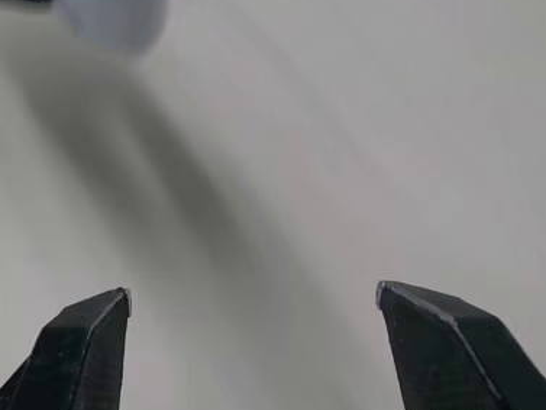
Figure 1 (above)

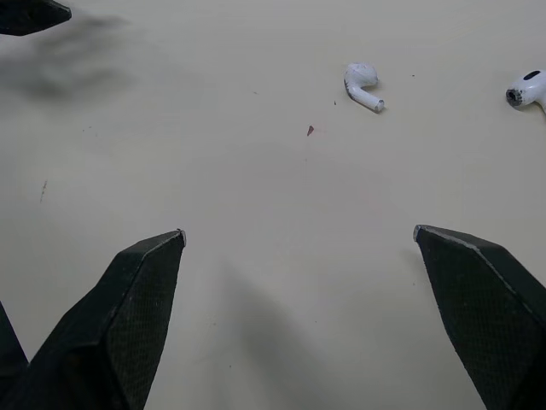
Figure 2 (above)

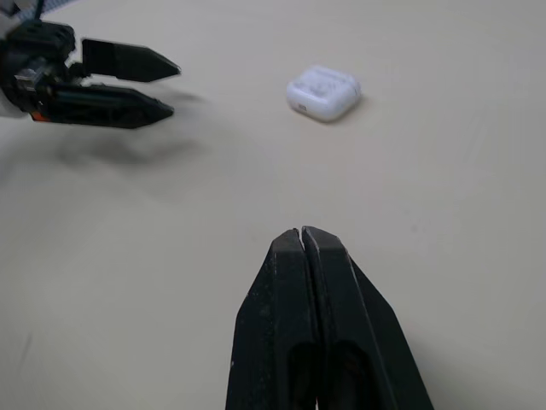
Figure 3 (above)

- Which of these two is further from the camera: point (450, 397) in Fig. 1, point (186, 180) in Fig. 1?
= point (186, 180) in Fig. 1
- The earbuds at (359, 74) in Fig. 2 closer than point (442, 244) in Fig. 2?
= no
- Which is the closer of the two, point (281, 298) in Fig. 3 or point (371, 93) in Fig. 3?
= point (281, 298) in Fig. 3
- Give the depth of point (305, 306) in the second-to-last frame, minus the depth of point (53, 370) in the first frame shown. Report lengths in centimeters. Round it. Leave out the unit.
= 5
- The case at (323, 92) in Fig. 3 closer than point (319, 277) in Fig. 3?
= no
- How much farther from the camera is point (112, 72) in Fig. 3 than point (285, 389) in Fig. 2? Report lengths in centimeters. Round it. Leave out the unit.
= 18
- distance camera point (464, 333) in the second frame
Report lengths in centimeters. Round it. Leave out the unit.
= 8
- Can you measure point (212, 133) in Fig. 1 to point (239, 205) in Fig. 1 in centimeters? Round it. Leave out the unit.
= 4
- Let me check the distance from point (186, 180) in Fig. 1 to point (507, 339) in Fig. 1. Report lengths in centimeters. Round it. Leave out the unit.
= 21
